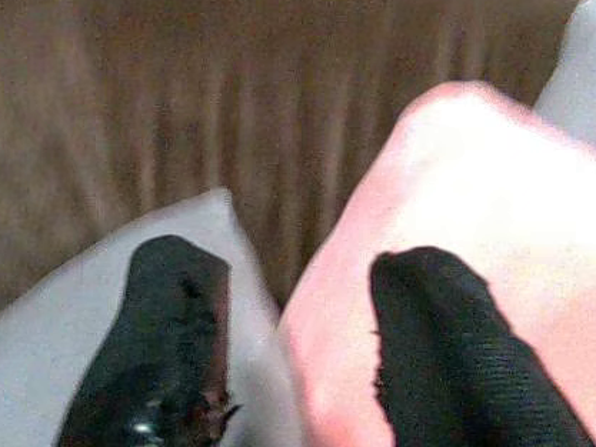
Operator: how much behind the spot at pixel <199, 352> is the spot at pixel <222, 83>
(Unit: centimeters) Roughly is fine. Answer in JSON.
Robot: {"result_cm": 36}
Operator: how much behind the spot at pixel <565, 409> is the spot at pixel <230, 159>
(Unit: centimeters) Roughly is fine. Answer in JSON.
Robot: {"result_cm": 37}
Operator: At what distance from the camera does the spot at pixel <255, 113> appear? (Unit: centimeters) Roughly is fine. Answer in JSON.
Robot: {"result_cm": 44}
